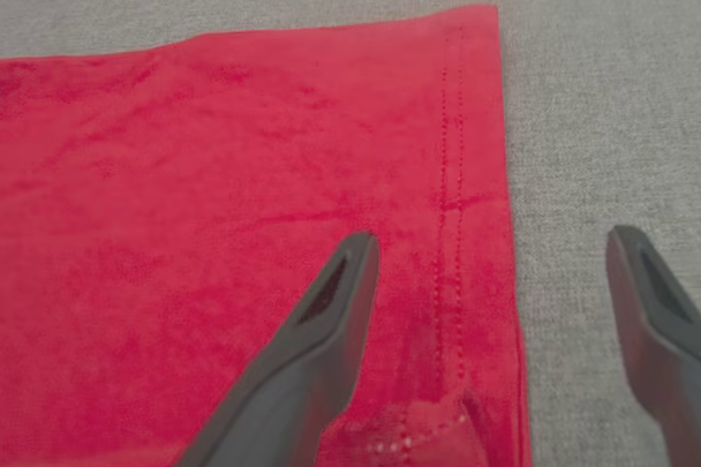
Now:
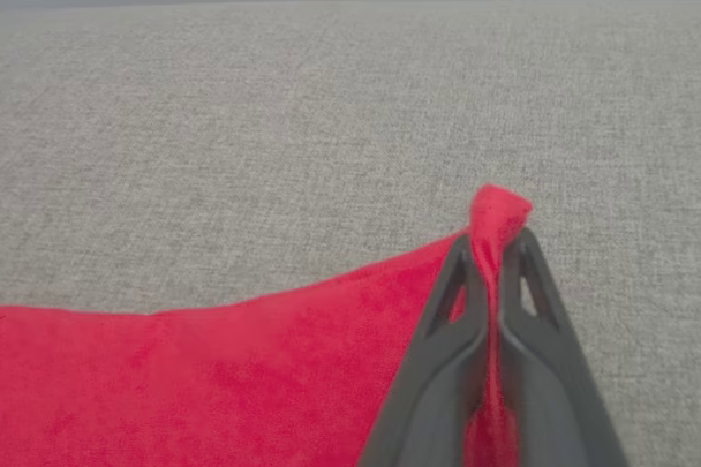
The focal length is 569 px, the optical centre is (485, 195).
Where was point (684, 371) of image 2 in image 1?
out of view
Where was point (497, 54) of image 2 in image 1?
out of view
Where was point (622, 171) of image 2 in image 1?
out of view
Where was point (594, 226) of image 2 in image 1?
out of view
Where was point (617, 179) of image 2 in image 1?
out of view
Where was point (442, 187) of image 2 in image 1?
out of view
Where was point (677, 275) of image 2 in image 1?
out of view
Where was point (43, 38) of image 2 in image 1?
out of view
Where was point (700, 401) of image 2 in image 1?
out of view
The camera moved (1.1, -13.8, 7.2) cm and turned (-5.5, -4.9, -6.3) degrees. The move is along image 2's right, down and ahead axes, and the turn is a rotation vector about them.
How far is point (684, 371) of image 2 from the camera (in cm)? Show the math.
In image 1: out of view, so can't triangulate
Estimated depth ~ 13.5 cm
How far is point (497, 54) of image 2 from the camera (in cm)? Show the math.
In image 1: out of view, so can't triangulate
Estimated depth ~ 22.0 cm
